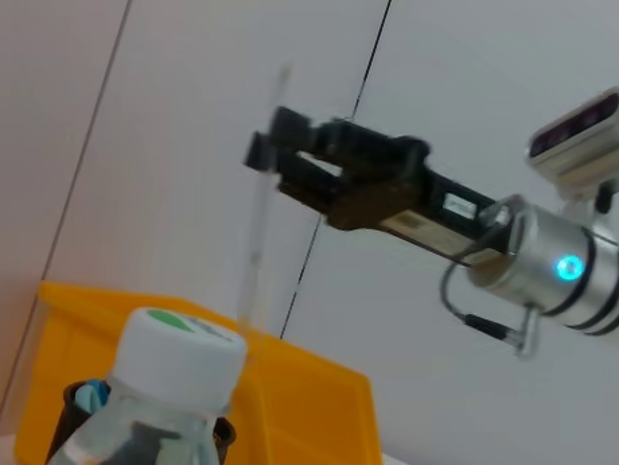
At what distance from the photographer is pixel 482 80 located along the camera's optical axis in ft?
2.947

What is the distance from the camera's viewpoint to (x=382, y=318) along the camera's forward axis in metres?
0.919

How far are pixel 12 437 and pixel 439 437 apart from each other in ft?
1.517

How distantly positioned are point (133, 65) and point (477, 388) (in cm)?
50.2

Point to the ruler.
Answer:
(263, 235)

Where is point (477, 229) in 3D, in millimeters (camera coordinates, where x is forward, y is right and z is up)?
(468, 96, 2)

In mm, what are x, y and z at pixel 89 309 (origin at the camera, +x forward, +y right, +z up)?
(511, -135, -48)

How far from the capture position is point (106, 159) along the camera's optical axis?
60.5cm

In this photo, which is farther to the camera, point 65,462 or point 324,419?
point 324,419

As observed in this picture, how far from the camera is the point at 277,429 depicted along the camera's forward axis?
582mm

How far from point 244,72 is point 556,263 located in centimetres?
36.8

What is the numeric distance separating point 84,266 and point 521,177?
0.479 m

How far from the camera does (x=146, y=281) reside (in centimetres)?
69.1

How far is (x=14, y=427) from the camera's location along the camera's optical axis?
23.55 inches

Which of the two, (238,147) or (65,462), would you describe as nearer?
(65,462)

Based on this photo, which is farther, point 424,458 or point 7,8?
point 424,458

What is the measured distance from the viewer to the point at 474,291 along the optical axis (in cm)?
88.4

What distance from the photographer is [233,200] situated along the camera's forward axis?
30.54 inches
